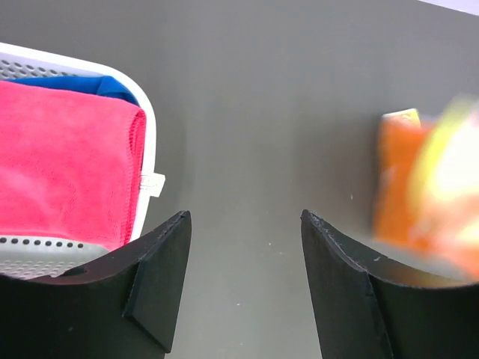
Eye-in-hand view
Question: How close are the fingertips to the white label at x=152, y=182, distance-wise (cm)?
Answer: 18.7 centimeters

Question: Tell me whether the pink-red towel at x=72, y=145 sits left of the fingers. (yes/no)
Answer: yes

Question: What's the approach-axis offset to the pink-red towel from the fingertips (cm)?
Answer: 12.8 centimeters

